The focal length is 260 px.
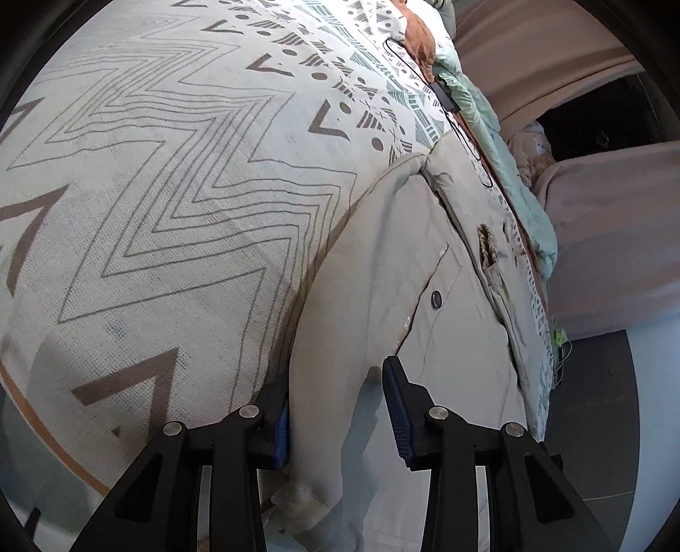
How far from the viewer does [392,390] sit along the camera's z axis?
0.304 feet

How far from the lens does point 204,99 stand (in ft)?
0.341

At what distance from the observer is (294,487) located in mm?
71

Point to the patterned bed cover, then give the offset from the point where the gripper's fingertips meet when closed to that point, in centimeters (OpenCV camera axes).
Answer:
(170,170), offset (-7.5, -9.0, -4.3)

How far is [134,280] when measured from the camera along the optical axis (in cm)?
7.3

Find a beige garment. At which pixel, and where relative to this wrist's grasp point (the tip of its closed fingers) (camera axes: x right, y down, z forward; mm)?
(395, 297), offset (33, -33, 23)

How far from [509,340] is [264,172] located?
0.424 m

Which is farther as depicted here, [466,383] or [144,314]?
[466,383]

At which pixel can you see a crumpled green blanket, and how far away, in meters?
(510, 178), 0.858 meters

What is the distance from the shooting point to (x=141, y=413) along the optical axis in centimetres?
6.4

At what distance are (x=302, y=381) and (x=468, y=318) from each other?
0.686 feet

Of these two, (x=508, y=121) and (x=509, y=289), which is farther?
(x=508, y=121)

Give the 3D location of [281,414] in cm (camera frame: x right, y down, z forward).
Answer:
(-1.9, 3.9, 7.7)

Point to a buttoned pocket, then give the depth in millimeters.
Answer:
(436, 300), 196 millimeters

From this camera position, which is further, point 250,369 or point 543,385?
point 543,385

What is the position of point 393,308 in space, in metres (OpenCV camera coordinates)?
(0.030, 0.008, 0.149)

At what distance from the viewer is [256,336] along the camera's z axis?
0.339ft

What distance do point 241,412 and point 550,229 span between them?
1.557 meters

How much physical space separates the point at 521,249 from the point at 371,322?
0.750 m

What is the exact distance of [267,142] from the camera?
12.7 cm

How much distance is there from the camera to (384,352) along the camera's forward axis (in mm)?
132
